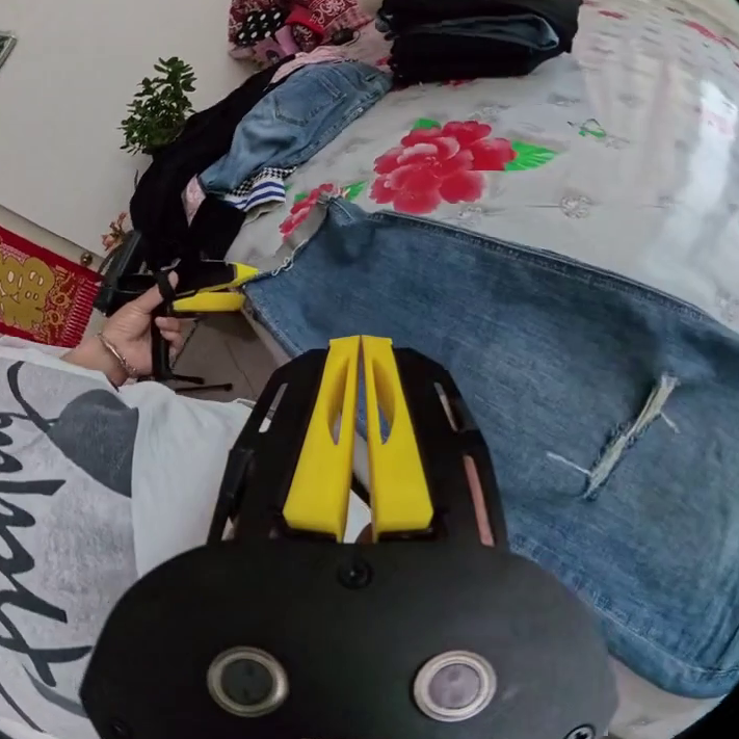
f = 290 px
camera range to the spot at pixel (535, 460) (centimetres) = 20
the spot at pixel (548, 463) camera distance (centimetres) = 20
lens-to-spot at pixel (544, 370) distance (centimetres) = 22
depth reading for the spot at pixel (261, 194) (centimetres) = 46
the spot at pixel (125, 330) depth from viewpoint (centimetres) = 25
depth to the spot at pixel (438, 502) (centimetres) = 6
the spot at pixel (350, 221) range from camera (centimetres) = 33
